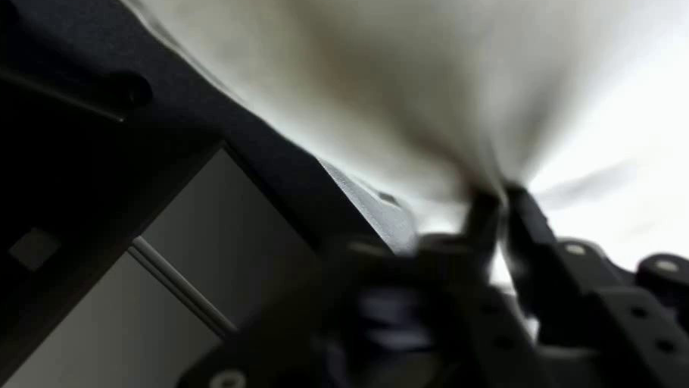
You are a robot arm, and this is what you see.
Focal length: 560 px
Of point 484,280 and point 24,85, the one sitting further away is point 24,85.
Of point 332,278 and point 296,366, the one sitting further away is point 332,278.
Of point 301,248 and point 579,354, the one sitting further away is point 301,248.
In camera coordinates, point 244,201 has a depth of 45 inches.
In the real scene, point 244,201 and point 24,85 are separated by 18 inches, point to point.
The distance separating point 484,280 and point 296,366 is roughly 2 inches.
